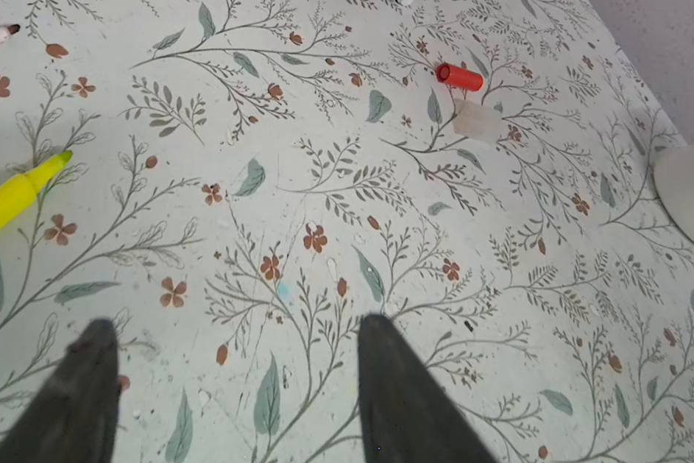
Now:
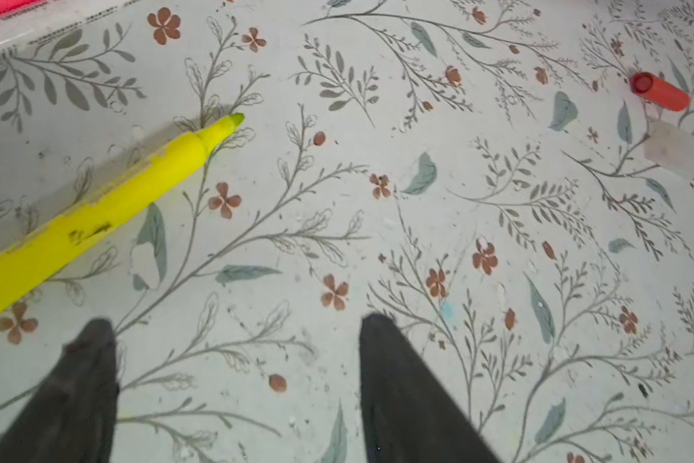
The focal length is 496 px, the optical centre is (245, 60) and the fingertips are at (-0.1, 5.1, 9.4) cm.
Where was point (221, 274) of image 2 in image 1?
[59, 295]
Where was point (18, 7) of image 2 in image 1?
out of view
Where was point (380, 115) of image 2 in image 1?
[208, 134]
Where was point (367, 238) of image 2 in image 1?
[202, 240]
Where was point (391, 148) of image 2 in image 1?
[220, 160]
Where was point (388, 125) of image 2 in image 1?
[217, 141]
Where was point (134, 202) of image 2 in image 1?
out of view
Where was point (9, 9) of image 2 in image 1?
out of view
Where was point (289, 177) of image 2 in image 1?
[123, 199]
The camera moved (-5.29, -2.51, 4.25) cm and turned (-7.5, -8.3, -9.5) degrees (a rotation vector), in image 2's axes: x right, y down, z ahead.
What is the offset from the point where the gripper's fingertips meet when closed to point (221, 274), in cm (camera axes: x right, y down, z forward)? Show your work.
Same point in image 1: (59, 295)
Lens distortion: small
With the camera's turn undone = (59, 295) rotated by (7.5, 8.3, 9.5) degrees = (116, 187)
Shift in x = 116 − 221 = -105 px
Pixels from centre = 116 − 245 = -129 px
Depth = (focal length × move right − pixels from centre × move ahead) ÷ shift = (496 × (-5.29) − (-129) × 4.25) ÷ (-105) = (-2623.84 − (-548.25)) ÷ (-105) = -2075.59 ÷ (-105) = 19.8 cm
Right of the camera ≈ -0.9 cm
Down from the camera ≈ 8.0 cm
From the fingertips = (right, down, depth) − fingertips = (-0.9, 8.0, 19.8) − (-0.1, 5.1, 9.4) = (-0.8, 2.9, 10.4) cm
Would closing now pinch that exact spot? no
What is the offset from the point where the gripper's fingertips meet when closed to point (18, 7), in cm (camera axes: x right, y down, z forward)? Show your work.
Same point in image 1: out of view, so can't triangulate
Depth by eye ≈ 19.9 cm
Right of the camera ≈ -9.0 cm
Down from the camera ≈ -2.0 cm
From the fingertips = (right, down, depth) − fingertips = (-9.0, -2.0, 19.9) − (-0.1, 5.1, 9.4) = (-8.9, -7.1, 10.5) cm
Would closing now pinch that exact spot? no
